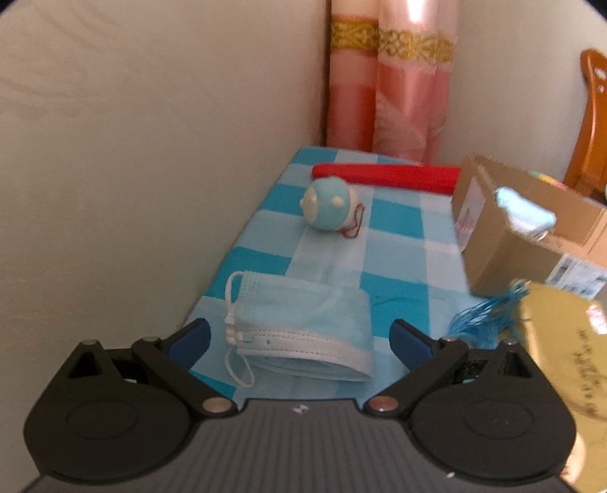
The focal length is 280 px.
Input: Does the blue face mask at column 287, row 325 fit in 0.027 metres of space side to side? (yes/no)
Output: No.
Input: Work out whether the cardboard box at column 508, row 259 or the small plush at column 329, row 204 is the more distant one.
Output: small plush
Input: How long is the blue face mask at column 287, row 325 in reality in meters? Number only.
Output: 0.082
